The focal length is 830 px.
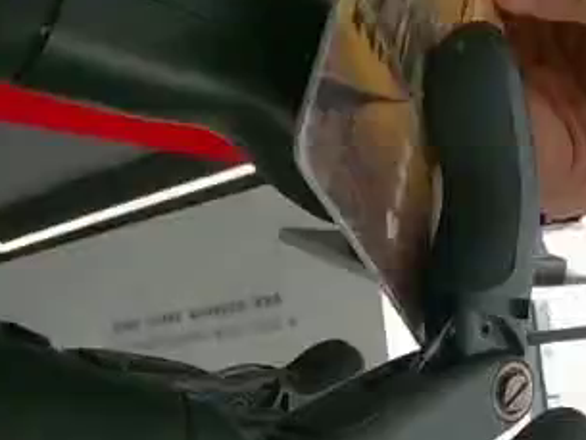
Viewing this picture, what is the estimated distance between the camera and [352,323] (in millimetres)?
3368

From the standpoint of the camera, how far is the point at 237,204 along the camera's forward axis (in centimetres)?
386.1

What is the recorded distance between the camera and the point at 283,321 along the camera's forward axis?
3.589 metres

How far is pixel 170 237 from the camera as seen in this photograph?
408.6cm

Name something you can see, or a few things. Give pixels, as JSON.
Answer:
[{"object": "card", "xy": [400, 16]}]
